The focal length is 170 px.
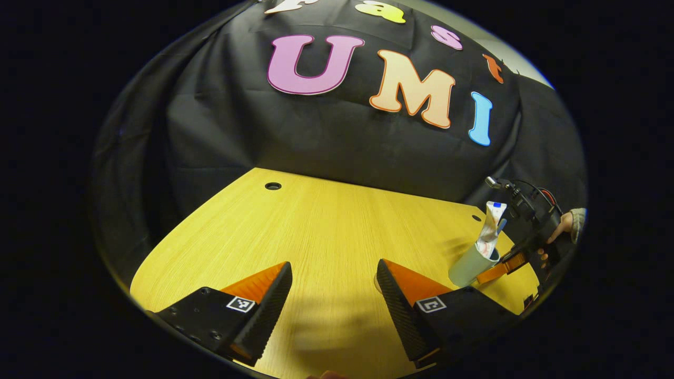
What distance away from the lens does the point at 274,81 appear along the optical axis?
0.411 m

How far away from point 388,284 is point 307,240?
24.5cm

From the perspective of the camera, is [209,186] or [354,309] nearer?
[354,309]

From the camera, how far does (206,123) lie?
1.405 feet

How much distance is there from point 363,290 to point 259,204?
33.9cm

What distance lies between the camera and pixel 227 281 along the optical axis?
0.634 ft

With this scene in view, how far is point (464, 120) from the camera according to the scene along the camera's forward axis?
1.571ft

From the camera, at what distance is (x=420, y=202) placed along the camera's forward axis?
0.626 metres

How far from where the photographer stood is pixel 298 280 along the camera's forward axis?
0.238 meters

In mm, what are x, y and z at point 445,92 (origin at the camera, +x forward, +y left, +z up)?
(429, -408, 445)

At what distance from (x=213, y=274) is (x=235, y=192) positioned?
0.304 m

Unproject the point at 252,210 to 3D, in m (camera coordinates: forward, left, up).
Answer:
(0.379, 0.212, -0.043)

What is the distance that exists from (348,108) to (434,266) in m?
0.569

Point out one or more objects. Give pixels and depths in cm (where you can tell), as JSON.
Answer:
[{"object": "tube", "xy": [492, 227]}, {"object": "cup", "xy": [470, 267], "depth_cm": 22.1}, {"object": "desktop", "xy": [316, 231], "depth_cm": 36.4}]

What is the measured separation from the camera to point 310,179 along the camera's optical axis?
62.1 centimetres

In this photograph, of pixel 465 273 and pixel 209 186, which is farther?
pixel 209 186

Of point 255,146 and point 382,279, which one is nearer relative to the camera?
point 382,279

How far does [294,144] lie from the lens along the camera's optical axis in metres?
0.558
